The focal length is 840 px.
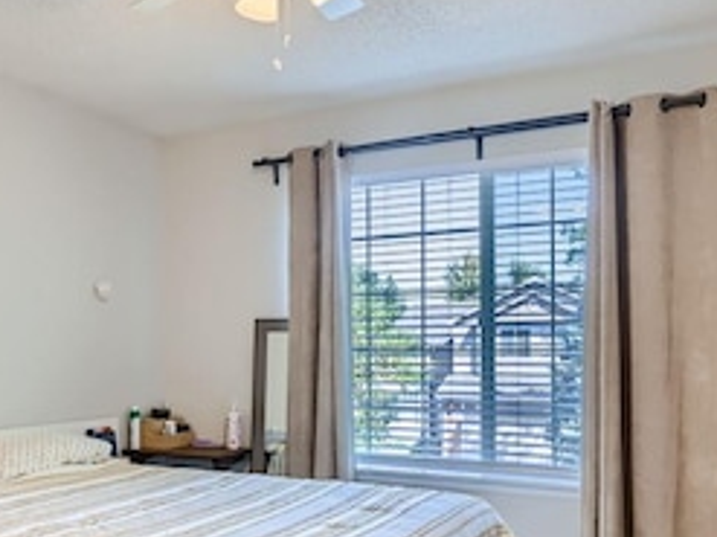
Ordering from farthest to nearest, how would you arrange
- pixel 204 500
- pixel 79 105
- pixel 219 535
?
pixel 79 105, pixel 204 500, pixel 219 535

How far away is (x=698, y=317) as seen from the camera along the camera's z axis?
13.1 ft

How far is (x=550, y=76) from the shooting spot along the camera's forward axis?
4.43m

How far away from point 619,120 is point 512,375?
1.27m

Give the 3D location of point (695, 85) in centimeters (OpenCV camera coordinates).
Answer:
(140, -77, 422)

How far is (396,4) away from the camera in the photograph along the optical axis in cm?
344

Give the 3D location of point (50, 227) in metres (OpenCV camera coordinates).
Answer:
(-1.62, -0.22, 4.19)

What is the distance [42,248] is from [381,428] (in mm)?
2051

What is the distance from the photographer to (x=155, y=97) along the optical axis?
440cm

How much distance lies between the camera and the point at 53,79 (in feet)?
13.2

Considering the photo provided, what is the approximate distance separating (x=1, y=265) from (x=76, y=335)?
0.65m

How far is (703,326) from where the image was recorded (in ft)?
13.1

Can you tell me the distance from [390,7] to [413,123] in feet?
3.99

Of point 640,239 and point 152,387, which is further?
point 152,387

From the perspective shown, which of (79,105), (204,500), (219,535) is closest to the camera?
(219,535)

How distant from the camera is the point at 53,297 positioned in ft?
13.7

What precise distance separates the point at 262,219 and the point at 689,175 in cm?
209

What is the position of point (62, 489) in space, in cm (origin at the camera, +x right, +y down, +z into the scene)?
(-116, 87, 307)

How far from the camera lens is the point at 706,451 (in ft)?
12.9

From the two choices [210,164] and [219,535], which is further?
[210,164]

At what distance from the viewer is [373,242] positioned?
474 cm

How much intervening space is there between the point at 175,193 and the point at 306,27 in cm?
182

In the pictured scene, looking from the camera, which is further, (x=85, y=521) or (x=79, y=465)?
(x=79, y=465)
